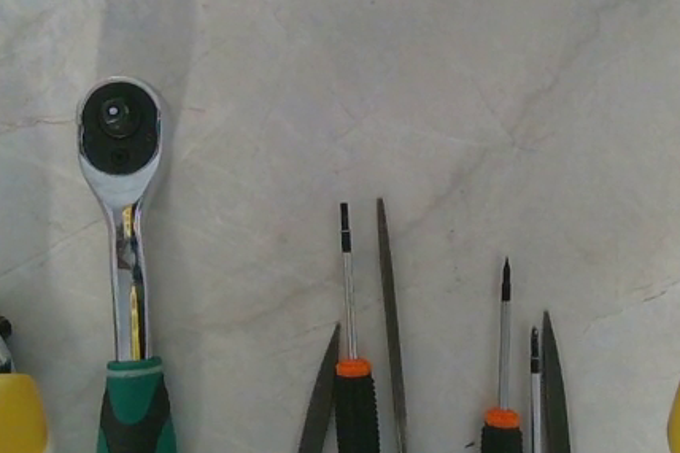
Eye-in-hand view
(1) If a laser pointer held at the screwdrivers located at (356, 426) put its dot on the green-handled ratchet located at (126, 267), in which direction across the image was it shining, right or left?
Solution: left
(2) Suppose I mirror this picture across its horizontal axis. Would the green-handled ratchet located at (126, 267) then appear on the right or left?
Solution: left
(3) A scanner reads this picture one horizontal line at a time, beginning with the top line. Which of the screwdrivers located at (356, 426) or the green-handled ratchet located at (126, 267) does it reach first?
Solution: the green-handled ratchet
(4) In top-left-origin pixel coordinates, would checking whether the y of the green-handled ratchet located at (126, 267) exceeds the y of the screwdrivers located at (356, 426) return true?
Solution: no
